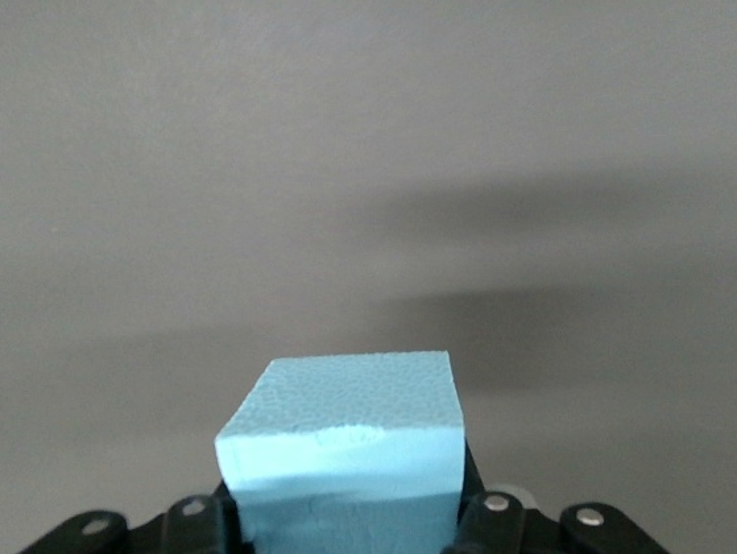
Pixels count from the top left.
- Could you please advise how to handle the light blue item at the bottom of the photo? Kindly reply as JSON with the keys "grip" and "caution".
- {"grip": "gentle, even pressure on opposite sides", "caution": "avoid squeezing hard, as it looks like foam and could dent"}
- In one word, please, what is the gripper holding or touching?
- Block
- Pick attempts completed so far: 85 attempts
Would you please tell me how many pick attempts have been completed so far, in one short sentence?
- So far, 85 attempts have been completed.
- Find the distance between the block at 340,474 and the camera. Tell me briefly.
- Roughly 0.122 m from the viewpoint.
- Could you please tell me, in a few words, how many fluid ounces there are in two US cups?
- 16 US fluid ounces
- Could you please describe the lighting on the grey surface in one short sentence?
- The lighting is rather dim, with soft, blurry shadows on the surface.
